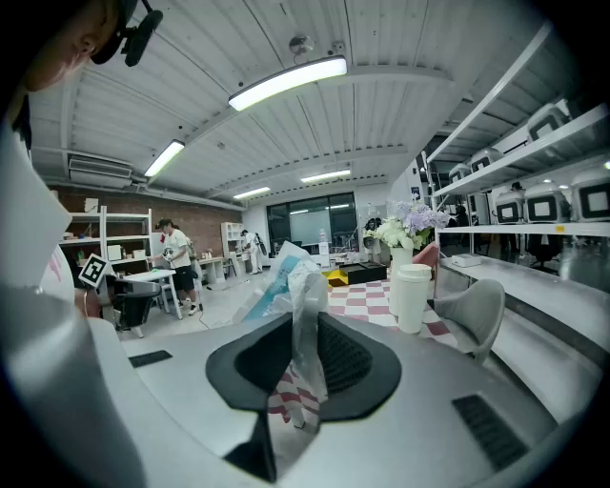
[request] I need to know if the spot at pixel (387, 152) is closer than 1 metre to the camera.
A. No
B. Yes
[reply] A. No
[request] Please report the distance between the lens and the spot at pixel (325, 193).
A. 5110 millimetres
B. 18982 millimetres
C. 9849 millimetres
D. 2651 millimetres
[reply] A. 5110 millimetres
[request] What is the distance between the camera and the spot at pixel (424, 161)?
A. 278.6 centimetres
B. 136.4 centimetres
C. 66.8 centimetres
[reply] B. 136.4 centimetres
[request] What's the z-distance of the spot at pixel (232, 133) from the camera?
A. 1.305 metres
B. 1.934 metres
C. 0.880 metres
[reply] B. 1.934 metres
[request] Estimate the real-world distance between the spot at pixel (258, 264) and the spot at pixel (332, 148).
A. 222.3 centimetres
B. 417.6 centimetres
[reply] B. 417.6 centimetres
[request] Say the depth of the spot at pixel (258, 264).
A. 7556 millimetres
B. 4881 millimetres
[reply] B. 4881 millimetres
